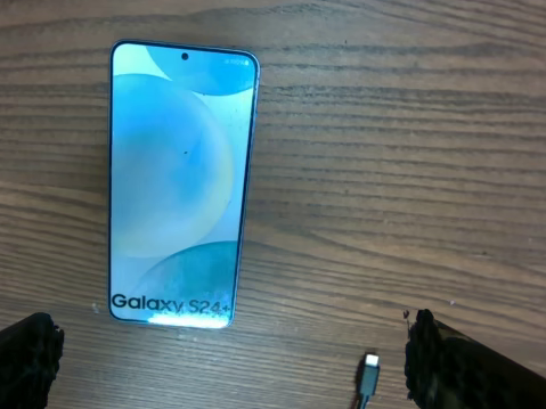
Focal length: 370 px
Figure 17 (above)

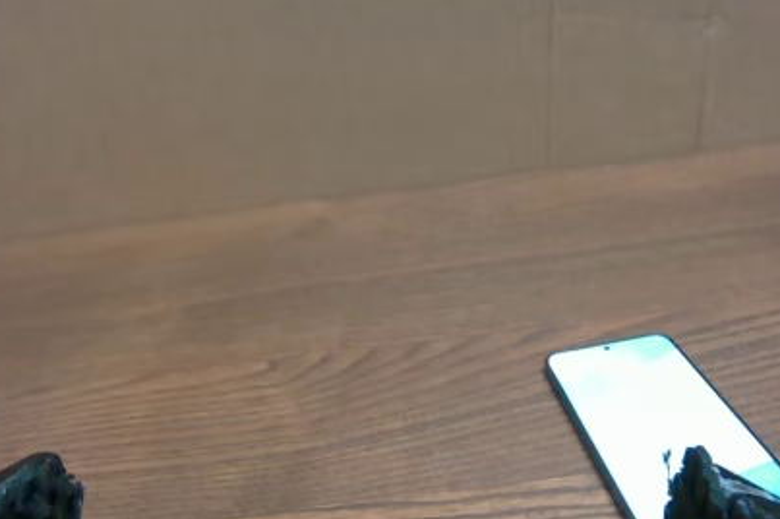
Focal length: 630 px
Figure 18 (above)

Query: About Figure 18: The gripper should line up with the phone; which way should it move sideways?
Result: right
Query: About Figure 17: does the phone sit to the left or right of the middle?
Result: left
